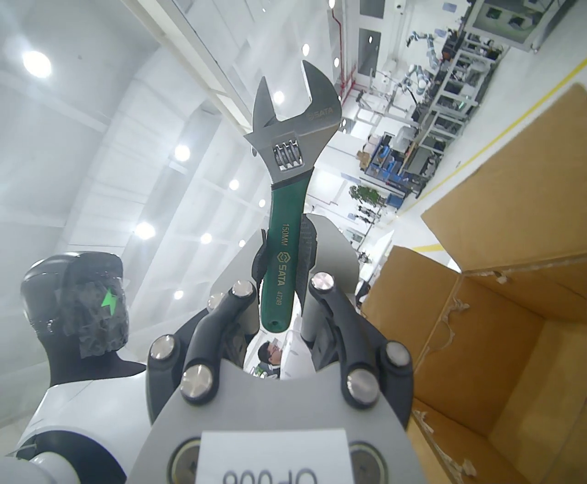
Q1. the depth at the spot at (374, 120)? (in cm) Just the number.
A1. 555.7

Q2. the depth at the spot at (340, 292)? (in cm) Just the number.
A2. 8.4

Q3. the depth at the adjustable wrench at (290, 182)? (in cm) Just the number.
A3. 11.7

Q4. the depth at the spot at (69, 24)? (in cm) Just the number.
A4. 167.5

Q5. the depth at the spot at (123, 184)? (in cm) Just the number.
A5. 277.7

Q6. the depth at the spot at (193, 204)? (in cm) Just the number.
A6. 413.3

